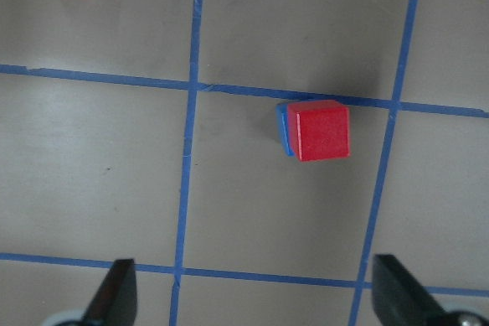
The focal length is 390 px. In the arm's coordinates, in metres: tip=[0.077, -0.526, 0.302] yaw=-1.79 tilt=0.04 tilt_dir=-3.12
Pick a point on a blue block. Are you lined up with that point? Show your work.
Blue block: at (281, 108)
Going straight down, the gripper lands at: (230, 134)
Gap right in the image ≈ 0.056 m
Gap up in the image ≈ 0.032 m
Image right, in the arm's axes = (cos(yaw), sin(yaw)) = (cos(-1.79), sin(-1.79)) = (-0.217, -0.976)
Image up, in the arm's axes = (-sin(yaw), cos(yaw)) = (0.976, -0.217)
Move = gap right × image right + gap up × image up = 0.056 × (-0.217, -0.976) + 0.032 × (0.976, -0.217) = (0.019, -0.062) m
Target = tip + move = (0.077, -0.526) + (0.019, -0.062) = (0.096, -0.588) m
Distance to move = √(0.019² + (-0.062)²) = 0.065 m
Lined up (within 0.02 m)? 0.065 ≥ 0.02, so no
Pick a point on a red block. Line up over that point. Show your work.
Red block: at (318, 124)
Going straight down, the gripper lands at: (230, 134)
Gap right in the image ≈ 0.079 m
Gap up in the image ≈ 0.025 m
Image right, in the arm's axes = (cos(yaw), sin(yaw)) = (cos(-1.79), sin(-1.79)) = (-0.217, -0.976)
Image up, in the arm's axes = (-sin(yaw), cos(yaw)) = (0.976, -0.217)
Move = gap right × image right + gap up × image up = 0.079 × (-0.217, -0.976) + 0.025 × (0.976, -0.217) = (0.007, -0.083) m
Target = tip + move = (0.077, -0.526) + (0.007, -0.083) = (0.084, -0.609) m
Distance to move = √(0.007² + (-0.083)²) = 0.083 m
Lined up before the move (within 0.02 m)? 0.083 ≥ 0.02, so no
